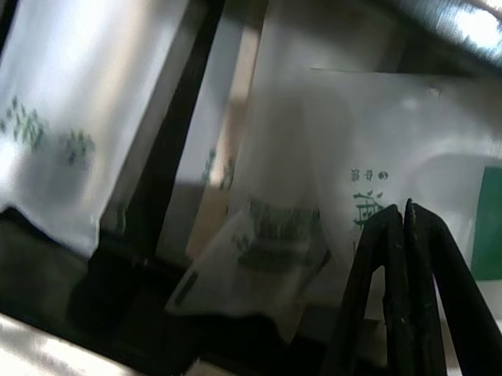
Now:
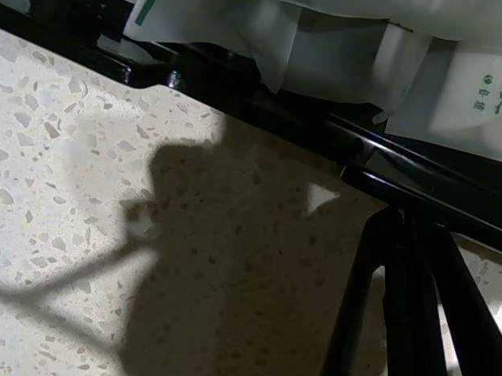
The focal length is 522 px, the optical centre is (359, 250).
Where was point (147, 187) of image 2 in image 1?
hidden
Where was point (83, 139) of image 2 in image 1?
hidden
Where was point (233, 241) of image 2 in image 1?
out of view
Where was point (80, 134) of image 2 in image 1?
hidden
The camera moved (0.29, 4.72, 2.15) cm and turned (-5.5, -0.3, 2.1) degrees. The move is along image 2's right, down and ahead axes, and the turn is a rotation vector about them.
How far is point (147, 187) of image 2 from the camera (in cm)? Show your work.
Same point in image 1: hidden, so can't triangulate
Estimated depth: about 16.4 cm
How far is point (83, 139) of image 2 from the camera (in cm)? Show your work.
Same point in image 1: hidden, so can't triangulate
Estimated depth: about 15.8 cm
